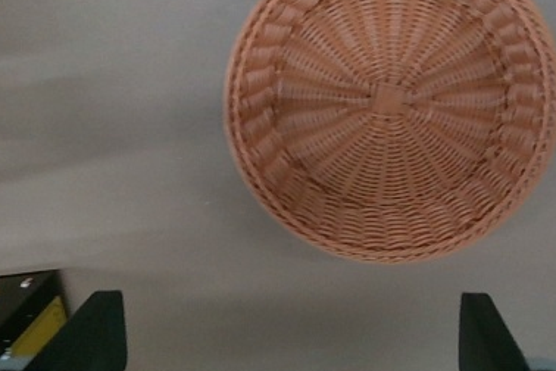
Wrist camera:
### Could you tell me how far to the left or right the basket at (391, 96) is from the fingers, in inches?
Right 2.5 inches.

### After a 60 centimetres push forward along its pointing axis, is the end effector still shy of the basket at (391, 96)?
No.

